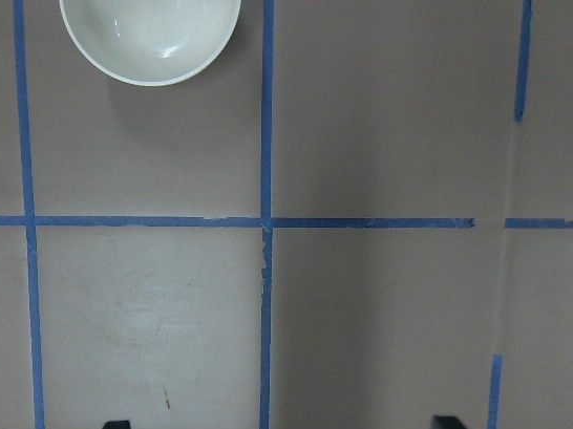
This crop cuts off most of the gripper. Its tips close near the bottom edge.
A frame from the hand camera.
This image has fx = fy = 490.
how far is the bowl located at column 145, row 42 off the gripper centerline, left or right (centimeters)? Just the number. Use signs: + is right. -10.7
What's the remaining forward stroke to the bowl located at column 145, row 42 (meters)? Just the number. 0.337
